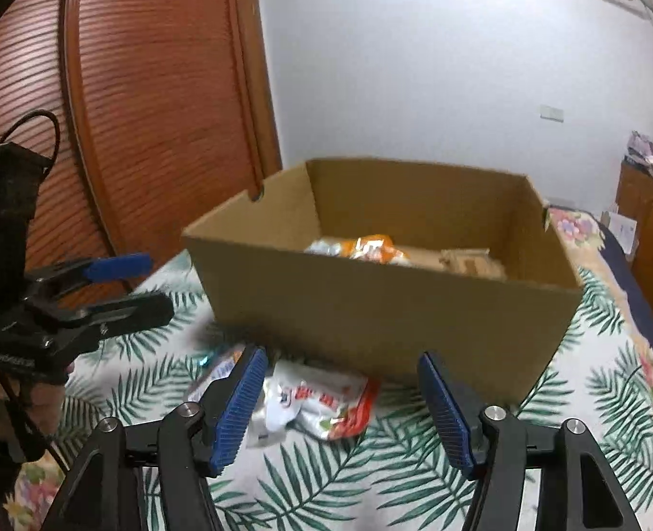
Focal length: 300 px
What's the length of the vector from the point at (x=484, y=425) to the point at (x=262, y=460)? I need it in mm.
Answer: Around 181 mm.
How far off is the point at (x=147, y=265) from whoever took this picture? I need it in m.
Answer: The depth is 0.212 m.
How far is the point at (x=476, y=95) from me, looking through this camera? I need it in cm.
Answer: The point at (x=476, y=95) sits about 144.0 cm away.
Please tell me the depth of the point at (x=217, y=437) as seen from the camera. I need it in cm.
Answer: Its depth is about 6.8 cm.
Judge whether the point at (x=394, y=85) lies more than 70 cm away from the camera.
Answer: Yes
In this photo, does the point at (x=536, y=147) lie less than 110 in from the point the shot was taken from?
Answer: Yes
